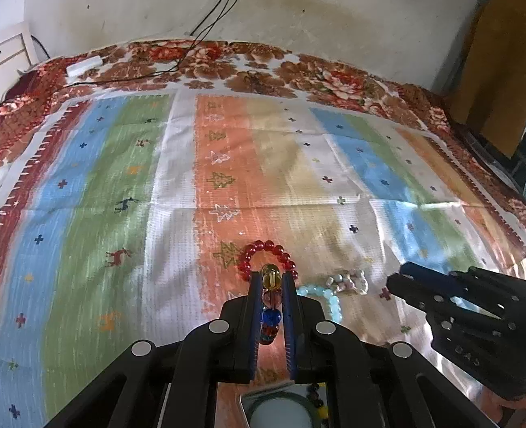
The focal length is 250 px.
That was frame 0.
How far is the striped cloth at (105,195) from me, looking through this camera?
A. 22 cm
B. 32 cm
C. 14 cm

B. 32 cm

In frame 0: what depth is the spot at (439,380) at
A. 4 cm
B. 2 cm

A. 4 cm

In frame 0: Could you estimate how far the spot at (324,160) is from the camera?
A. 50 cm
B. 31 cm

A. 50 cm

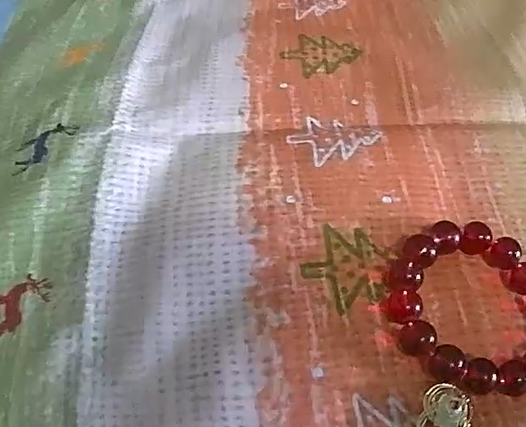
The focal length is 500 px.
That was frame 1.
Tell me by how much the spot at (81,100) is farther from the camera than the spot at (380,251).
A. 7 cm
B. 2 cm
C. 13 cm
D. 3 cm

A. 7 cm

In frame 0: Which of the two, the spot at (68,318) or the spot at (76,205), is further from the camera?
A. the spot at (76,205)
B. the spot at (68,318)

A. the spot at (76,205)

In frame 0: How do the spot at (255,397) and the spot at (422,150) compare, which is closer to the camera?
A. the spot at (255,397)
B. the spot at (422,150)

A. the spot at (255,397)

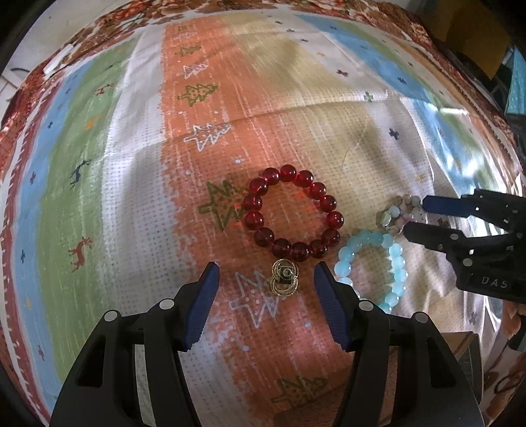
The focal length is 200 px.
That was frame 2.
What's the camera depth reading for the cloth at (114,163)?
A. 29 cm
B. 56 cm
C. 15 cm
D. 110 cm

C. 15 cm

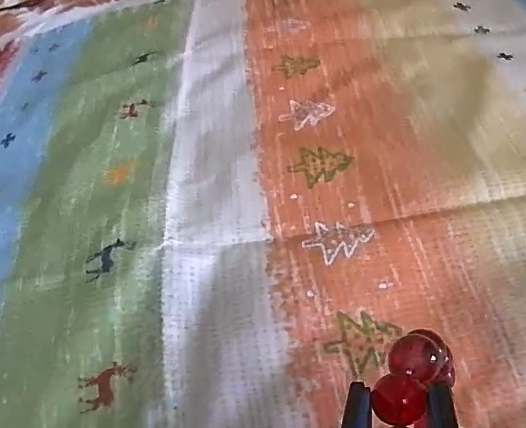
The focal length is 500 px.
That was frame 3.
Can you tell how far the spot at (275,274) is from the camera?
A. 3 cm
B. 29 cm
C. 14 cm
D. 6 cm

B. 29 cm

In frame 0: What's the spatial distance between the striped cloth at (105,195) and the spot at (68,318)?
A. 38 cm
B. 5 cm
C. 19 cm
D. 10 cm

C. 19 cm

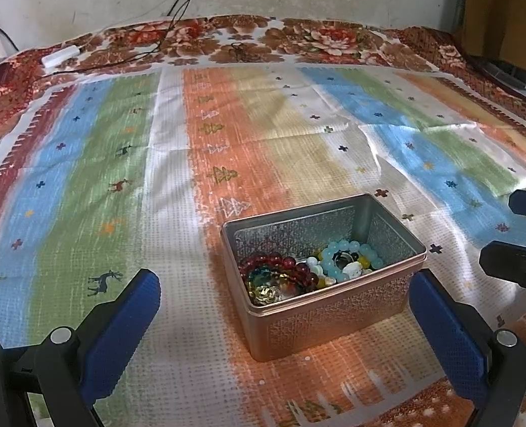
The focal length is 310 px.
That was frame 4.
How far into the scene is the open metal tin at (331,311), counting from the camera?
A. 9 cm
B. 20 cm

B. 20 cm

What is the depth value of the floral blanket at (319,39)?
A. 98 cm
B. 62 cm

A. 98 cm

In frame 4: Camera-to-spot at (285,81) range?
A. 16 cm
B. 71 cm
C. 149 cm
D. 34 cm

B. 71 cm

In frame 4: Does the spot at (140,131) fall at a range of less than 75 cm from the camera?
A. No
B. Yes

B. Yes

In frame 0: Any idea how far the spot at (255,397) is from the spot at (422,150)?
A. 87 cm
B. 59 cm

A. 87 cm

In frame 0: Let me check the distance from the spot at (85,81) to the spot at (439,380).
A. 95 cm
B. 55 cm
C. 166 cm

A. 95 cm

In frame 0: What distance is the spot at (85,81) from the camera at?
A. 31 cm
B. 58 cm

B. 58 cm

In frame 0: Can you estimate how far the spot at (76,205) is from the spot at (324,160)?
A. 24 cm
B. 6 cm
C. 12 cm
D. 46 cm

D. 46 cm

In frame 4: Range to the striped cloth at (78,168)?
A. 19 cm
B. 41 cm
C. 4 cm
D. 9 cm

B. 41 cm

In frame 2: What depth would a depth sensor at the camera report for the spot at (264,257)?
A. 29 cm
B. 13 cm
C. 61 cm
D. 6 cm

B. 13 cm

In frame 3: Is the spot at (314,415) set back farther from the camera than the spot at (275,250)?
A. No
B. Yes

A. No

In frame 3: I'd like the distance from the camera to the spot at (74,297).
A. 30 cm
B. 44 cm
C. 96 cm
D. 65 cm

A. 30 cm

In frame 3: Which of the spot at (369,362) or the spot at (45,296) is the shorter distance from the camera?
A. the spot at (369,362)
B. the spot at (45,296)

A. the spot at (369,362)

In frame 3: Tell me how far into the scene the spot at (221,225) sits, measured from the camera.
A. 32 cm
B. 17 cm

A. 32 cm

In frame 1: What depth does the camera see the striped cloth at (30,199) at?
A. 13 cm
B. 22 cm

B. 22 cm

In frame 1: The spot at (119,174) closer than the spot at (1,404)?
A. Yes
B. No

B. No

